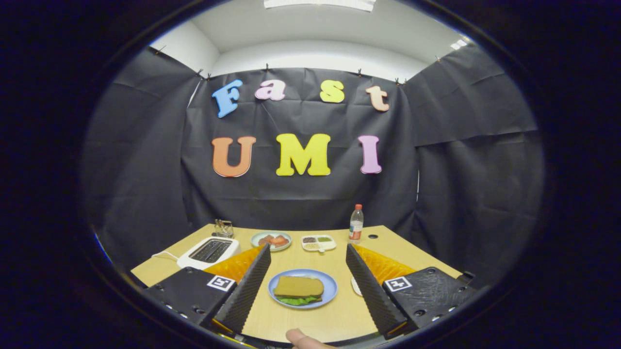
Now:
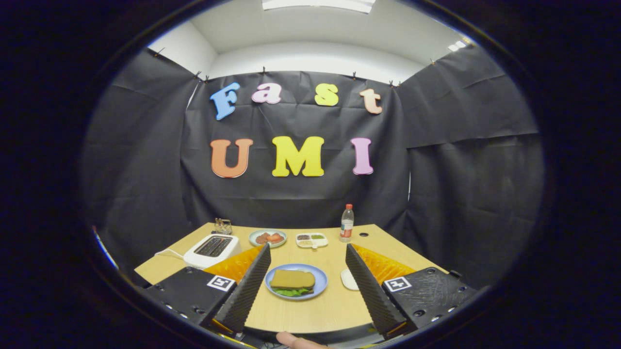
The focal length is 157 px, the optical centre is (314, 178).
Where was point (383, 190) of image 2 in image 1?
[391, 190]
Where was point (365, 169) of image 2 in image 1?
[373, 168]
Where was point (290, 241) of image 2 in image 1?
[296, 244]
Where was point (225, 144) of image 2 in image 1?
[227, 142]
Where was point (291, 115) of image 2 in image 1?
[296, 112]
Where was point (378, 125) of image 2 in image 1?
[385, 122]
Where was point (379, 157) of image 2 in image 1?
[387, 155]
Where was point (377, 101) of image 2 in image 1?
[384, 98]
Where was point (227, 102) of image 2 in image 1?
[229, 99]
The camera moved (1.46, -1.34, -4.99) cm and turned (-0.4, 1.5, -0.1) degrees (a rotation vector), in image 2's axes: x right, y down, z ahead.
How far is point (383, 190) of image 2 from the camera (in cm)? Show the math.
Match in image 1: (391, 190)
Lens distortion: too large to triangulate
Depth by eye ≈ 111.9 cm
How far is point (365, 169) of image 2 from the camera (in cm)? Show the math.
Match in image 1: (373, 168)
Lens distortion: small
With the camera's turn undone = (373, 168) rotated by (0.4, -1.5, 0.1) degrees = (368, 167)
Disparity in x = 368 − 365 = 3 px, too small to triangulate
Depth by eye ≈ 110.1 cm
